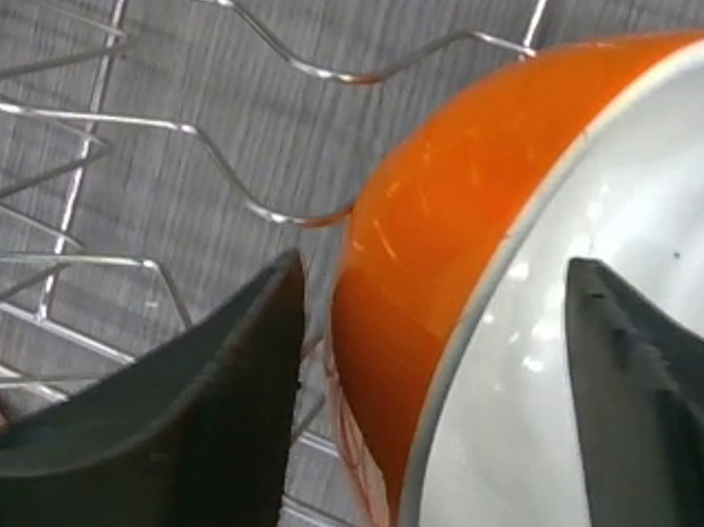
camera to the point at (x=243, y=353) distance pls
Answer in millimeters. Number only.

103

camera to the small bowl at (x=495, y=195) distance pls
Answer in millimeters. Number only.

122

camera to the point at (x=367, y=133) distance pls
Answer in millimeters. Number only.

248

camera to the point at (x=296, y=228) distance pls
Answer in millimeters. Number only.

262

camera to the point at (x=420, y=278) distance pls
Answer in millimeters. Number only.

126

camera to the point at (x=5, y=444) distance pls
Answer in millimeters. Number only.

77

